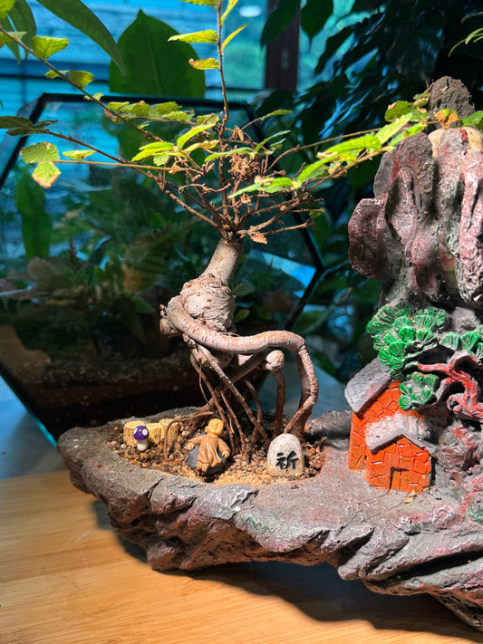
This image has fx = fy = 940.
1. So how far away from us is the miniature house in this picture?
50.1 cm
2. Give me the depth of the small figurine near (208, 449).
53.0 cm
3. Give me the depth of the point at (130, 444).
55.9 cm
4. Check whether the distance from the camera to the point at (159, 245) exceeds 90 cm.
no
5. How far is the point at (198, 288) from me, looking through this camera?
54.2 cm
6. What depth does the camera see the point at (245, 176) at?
51.3 cm
